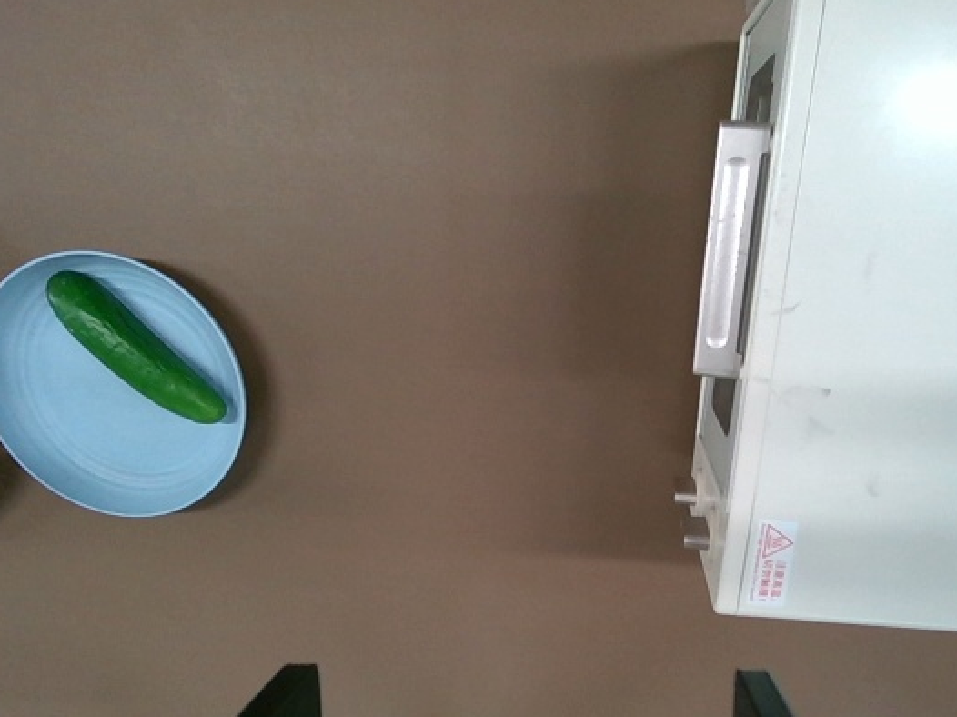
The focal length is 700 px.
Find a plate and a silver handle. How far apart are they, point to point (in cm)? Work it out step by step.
Plate: at (110, 450), depth ≈ 61.1 cm
Silver handle: at (745, 141), depth ≈ 35.7 cm
Difference in the image plane ≈ 52.7 cm
Depth difference = 61.1 − 35.7 = 25.4 cm
Distance = √(difference in the image plane² + depth difference²) = √(52.7² + 25.4²) = 58.5 cm
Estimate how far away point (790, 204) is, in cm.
34.9
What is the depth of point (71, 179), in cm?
55.1
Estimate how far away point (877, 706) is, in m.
0.676
